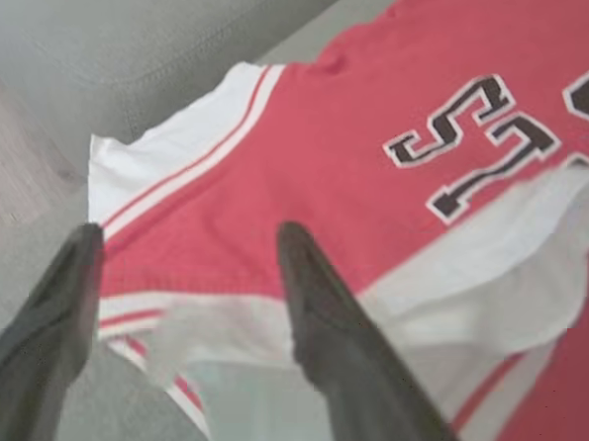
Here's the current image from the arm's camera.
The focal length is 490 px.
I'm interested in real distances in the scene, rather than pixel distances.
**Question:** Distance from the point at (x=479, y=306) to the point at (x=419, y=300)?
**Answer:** 0.6 in

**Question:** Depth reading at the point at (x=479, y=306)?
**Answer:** 5.9 in

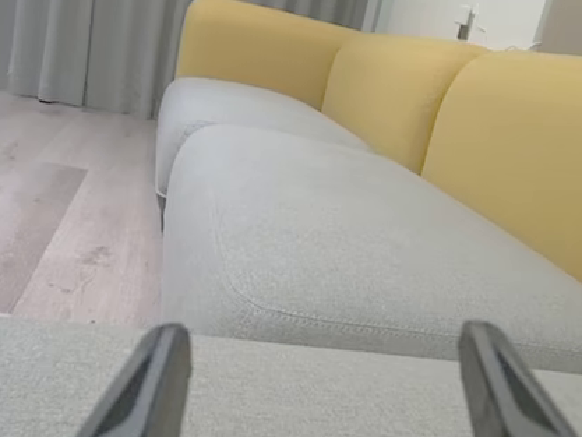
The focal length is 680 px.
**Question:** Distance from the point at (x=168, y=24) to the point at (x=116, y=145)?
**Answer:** 39.2 in

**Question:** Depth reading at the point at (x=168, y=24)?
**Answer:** 141.1 in

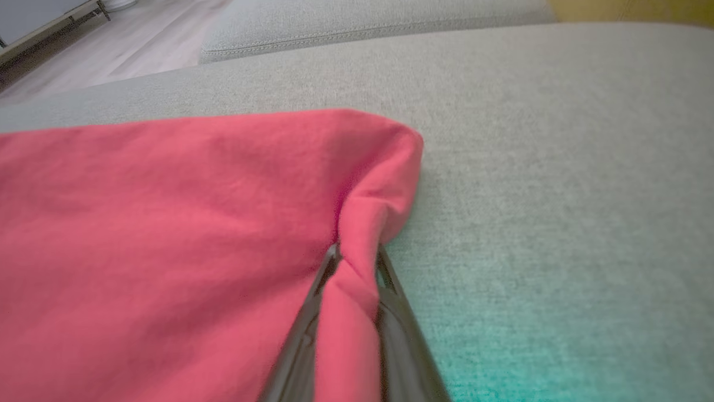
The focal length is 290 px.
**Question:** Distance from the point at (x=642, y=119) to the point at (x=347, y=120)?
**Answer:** 6.2 in

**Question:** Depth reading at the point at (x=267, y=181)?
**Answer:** 4.0 in

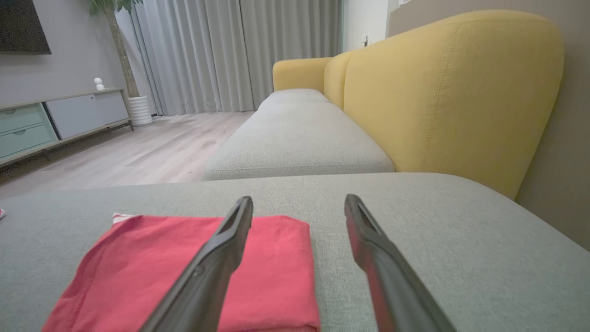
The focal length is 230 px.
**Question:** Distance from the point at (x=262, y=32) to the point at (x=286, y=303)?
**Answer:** 146.8 in

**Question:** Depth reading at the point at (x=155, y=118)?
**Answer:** 133.0 in

